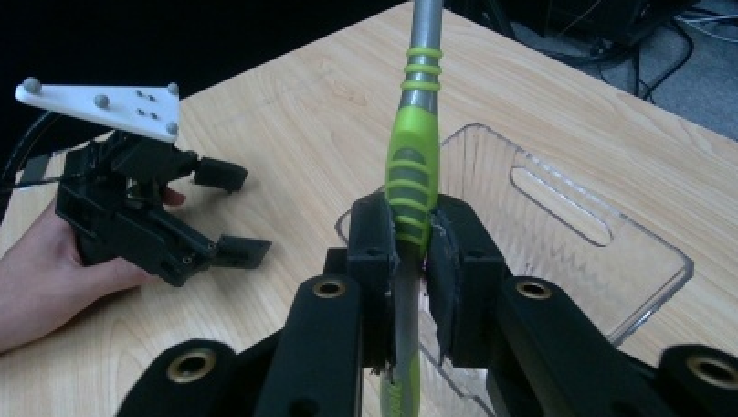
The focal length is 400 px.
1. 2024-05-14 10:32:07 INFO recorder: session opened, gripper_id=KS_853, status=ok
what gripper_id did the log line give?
The gripper_id is KS_853.
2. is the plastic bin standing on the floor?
No, it's on the wooden table.
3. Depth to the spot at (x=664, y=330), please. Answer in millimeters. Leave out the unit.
236
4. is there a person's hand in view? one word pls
Yes
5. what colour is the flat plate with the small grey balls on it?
The plate is white.
